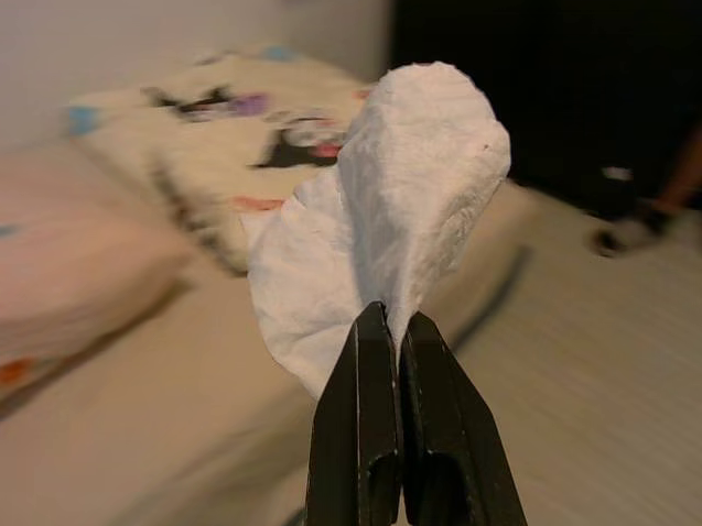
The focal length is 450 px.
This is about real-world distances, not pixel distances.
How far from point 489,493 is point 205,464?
538mm

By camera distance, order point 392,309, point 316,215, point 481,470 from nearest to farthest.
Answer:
point 481,470 → point 392,309 → point 316,215

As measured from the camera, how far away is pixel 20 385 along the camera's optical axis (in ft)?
1.678

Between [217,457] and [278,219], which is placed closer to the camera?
[278,219]

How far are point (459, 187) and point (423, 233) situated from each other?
19mm

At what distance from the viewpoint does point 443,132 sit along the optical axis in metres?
0.130

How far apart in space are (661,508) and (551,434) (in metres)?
0.212

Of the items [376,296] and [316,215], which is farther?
[316,215]

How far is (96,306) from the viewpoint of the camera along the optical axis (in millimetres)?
533

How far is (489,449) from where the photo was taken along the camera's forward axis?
0.226 feet

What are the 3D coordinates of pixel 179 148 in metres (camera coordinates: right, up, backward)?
(-0.310, 0.208, -0.802)

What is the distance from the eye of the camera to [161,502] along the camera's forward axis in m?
0.498

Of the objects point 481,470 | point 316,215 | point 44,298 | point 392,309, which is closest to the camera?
point 481,470

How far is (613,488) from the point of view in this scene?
858mm

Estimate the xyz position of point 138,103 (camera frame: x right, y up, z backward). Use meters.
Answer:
(-0.471, 0.353, -0.983)

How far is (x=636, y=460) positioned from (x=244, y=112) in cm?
110.5

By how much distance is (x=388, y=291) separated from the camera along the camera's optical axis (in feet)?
0.352

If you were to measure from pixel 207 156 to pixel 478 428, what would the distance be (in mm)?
805

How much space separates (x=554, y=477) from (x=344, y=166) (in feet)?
3.075

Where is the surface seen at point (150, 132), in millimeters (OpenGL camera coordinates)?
(-412, 268, -913)

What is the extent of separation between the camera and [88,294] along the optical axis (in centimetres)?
52.1

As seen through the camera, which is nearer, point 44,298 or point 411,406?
point 411,406

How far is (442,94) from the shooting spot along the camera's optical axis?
140 mm
